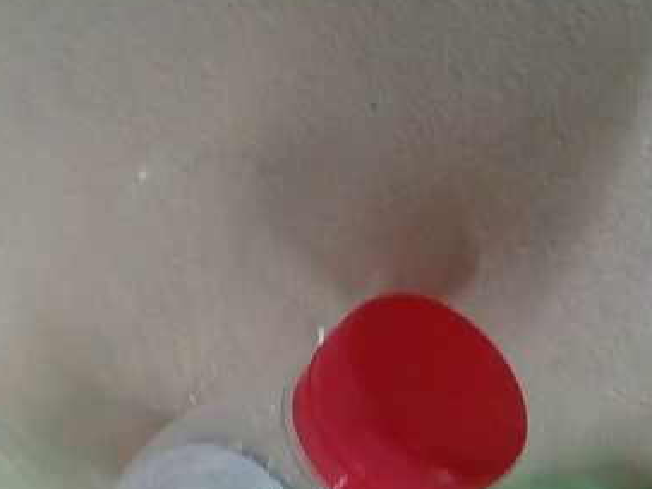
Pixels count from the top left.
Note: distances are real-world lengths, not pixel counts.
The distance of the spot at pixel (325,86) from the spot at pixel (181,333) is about 7.1 centimetres.
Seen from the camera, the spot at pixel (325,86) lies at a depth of 9.5 centimetres.
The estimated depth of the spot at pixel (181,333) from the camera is 14.4 centimetres.
